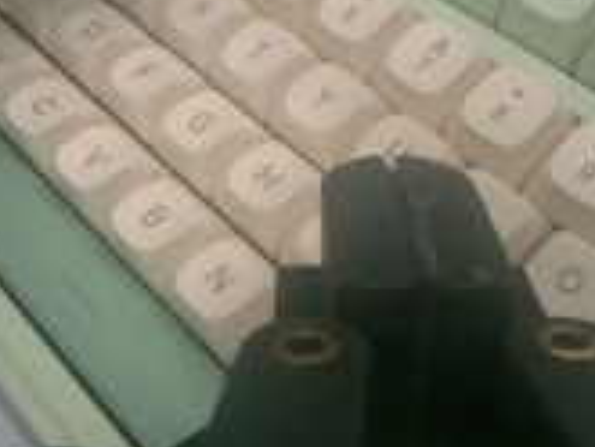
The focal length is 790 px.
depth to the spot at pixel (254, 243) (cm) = 14.1
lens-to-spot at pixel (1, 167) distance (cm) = 15.6
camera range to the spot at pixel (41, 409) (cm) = 13.4
